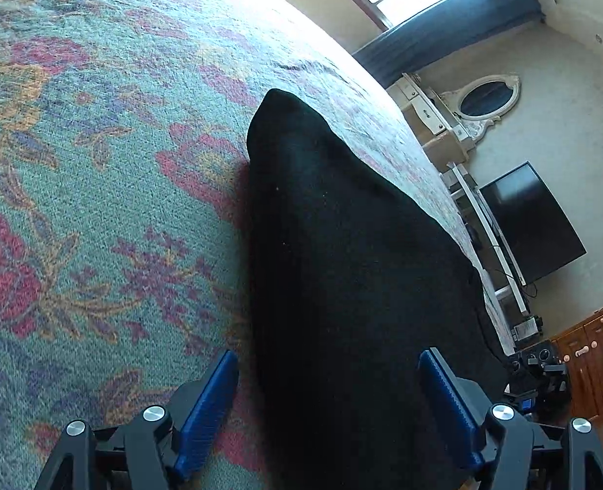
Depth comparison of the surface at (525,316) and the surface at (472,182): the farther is the surface at (472,182).
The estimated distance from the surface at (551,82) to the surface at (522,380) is 3.05m.
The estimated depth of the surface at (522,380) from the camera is 0.30m.
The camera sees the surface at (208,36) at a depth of 0.26m.
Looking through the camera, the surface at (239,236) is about 0.15m away.
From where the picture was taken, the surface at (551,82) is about 1.76m away.
